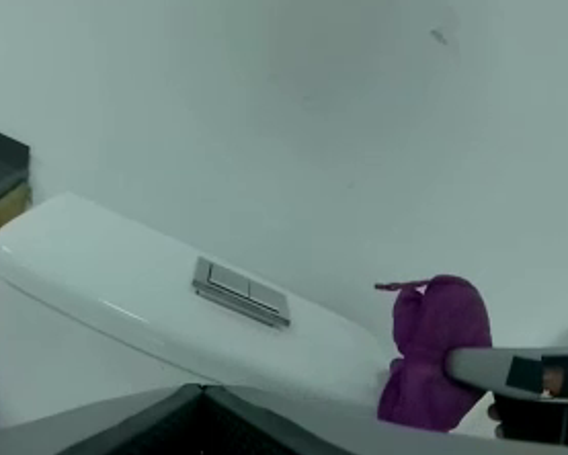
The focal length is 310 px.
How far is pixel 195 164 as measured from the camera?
14.04 inches

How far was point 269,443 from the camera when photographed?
7.2 centimetres

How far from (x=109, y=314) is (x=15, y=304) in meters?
0.083

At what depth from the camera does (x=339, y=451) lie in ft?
0.221

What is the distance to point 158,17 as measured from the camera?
291 millimetres

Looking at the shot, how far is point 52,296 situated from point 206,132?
0.819 ft

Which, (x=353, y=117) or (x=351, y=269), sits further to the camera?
(x=351, y=269)

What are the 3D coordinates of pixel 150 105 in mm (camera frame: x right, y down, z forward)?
(-149, -145, 324)

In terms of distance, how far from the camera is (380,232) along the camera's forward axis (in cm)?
42.3

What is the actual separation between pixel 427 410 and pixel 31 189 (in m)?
0.505

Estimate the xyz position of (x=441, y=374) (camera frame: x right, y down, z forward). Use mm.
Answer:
(122, 106, 220)

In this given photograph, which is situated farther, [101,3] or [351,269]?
[351,269]

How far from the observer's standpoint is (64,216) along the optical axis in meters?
0.214

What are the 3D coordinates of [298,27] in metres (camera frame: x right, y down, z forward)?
(0.025, -0.222, 0.320)

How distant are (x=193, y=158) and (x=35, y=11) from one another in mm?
281

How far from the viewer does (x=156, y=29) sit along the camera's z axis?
29.5 cm

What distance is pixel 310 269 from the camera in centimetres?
42.8

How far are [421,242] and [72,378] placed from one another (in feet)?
1.454

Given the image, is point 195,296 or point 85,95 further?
point 85,95

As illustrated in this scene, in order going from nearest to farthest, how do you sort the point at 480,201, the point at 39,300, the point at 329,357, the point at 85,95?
the point at 39,300 → the point at 329,357 → the point at 85,95 → the point at 480,201

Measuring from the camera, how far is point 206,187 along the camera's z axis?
36.8cm

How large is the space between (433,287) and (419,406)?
0.293ft

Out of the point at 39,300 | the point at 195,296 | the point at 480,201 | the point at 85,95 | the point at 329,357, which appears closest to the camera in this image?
the point at 39,300
